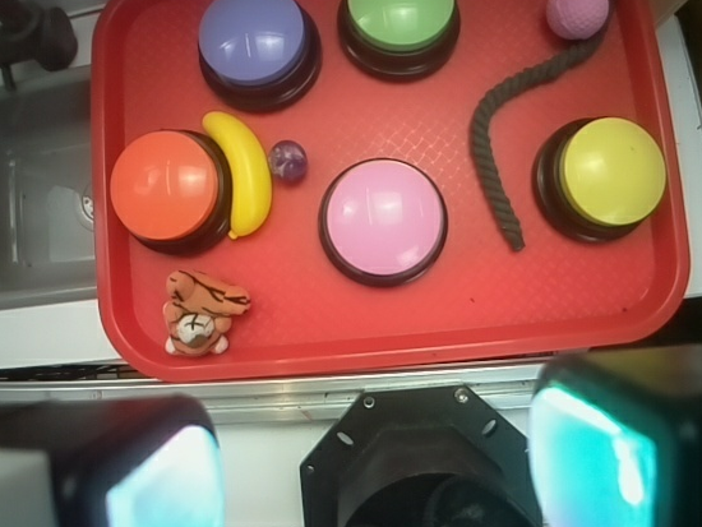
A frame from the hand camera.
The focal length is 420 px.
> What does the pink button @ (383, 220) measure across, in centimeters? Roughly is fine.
8 cm.
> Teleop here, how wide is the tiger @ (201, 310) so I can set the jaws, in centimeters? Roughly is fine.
4 cm.
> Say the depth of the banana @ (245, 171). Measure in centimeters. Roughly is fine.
27 cm.
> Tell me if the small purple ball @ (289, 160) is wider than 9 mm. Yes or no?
Yes.
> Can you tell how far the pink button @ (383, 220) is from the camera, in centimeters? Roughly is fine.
26 cm.
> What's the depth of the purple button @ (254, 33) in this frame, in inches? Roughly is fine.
10 in.
